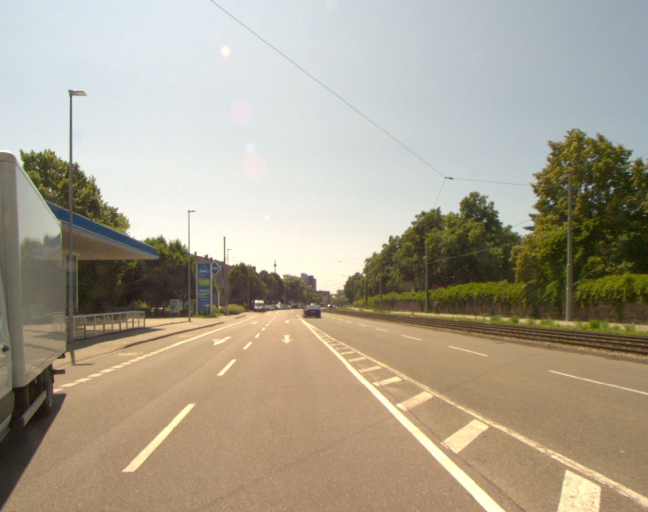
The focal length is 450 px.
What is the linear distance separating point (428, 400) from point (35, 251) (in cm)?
643

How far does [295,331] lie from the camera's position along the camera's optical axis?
26.1 metres

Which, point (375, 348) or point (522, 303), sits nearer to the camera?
point (375, 348)

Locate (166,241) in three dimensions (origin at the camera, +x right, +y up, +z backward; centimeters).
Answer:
(-2438, 202, -6787)

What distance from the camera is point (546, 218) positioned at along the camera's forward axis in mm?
39097

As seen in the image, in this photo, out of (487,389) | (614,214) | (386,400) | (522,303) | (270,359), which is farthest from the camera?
(522,303)

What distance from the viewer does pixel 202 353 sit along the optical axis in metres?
15.6

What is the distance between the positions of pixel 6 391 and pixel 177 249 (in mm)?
61442

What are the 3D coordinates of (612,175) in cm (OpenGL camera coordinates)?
(2235, 599, -3811)

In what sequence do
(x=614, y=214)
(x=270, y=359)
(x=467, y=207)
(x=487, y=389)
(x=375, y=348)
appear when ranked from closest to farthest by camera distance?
(x=487, y=389) < (x=270, y=359) < (x=375, y=348) < (x=614, y=214) < (x=467, y=207)

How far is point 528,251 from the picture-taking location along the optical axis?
38.8m

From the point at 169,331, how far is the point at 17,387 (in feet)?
77.0

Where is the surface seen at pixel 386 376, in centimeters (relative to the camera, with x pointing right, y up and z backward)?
(134, -269, -985)

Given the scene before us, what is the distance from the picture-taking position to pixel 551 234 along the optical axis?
1465 inches

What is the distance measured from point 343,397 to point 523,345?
38.3 feet

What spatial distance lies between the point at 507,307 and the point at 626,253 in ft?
32.8

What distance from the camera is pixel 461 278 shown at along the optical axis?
66.0m

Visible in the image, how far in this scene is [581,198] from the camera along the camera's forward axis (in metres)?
36.8

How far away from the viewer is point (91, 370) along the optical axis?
11.9 meters

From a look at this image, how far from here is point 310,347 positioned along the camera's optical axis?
1665 centimetres

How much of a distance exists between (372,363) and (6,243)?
9.17 metres

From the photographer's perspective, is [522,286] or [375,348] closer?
[375,348]

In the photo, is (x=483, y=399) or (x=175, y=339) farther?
(x=175, y=339)
